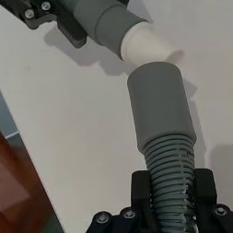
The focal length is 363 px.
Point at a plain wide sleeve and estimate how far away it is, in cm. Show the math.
Pixel: (159, 108)
Opposite edges: (132, 111), (186, 99)
Size in the image = sqrt((186 - 132)^2 + (111 - 99)^2) = 55 px
Physical size: about 2.7 cm
Depth = focal length * physical size / size in the image = 363 * 2.7 / 55 = 17.8 cm
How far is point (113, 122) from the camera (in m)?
0.282
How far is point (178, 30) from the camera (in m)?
0.321
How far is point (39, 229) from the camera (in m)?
0.977
